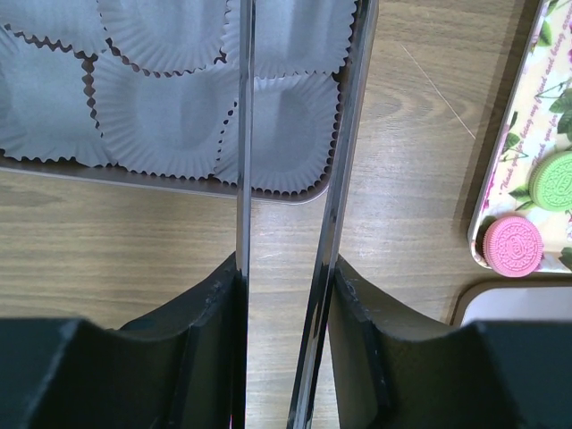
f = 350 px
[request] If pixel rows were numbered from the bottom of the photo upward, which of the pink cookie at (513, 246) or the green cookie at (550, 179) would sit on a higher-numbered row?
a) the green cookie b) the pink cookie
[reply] a
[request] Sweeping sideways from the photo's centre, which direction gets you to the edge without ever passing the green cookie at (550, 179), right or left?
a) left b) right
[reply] a
